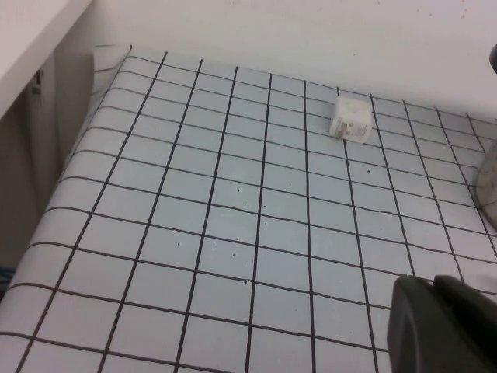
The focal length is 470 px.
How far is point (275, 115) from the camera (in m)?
0.58
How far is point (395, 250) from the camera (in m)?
0.44
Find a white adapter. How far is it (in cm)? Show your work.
Pixel: (351, 123)
Edges: (334, 115), (371, 124)
Size in the image = sqrt((371 - 334)^2 + (124 - 115)^2) = 38 px
Real size ≈ 4.4 cm
Depth = focal length * real size / size in the image = 470 * 4.4 / 38 = 54.4 cm
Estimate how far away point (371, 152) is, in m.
0.56
